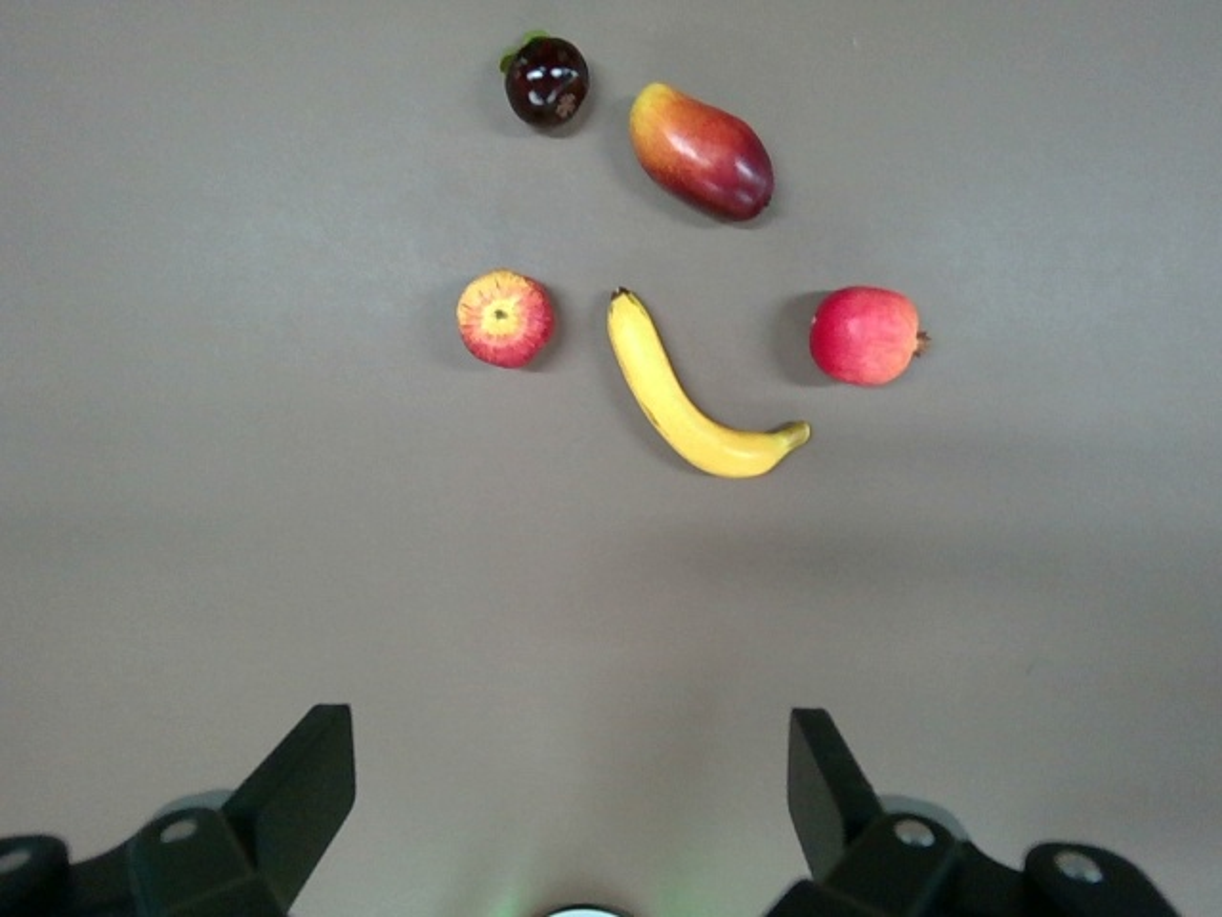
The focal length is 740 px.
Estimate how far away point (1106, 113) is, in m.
0.568
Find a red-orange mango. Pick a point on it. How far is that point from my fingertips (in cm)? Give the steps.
Where the fingertips would meet: at (570, 746), depth ≈ 16.4 cm
Red-orange mango: at (703, 151), depth ≈ 52.3 cm
Ahead = object depth - fingertip depth = 52.3 - 16.4 = 35.9 cm
Right of the fingertips ≈ 7.2 cm
Down from the fingertips ≈ -28.5 cm
Straight-line distance = √(ahead² + right² + down²) = √(35.9² + 7.2² + (-28.5)²) = 46.4 cm
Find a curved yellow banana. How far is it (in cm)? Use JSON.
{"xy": [673, 407], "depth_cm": 57.3}
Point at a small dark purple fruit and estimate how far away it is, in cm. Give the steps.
Location: (545, 83)
Edge pixels: (505, 83), (589, 83)
Apparent size = 589 - 505 = 84 px
Physical size ≈ 6.0 cm
Depth = focal length · physical size / apparent size = 740 · 6.0 / 84 = 52.9 cm
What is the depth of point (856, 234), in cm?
58.4
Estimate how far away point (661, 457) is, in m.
0.618
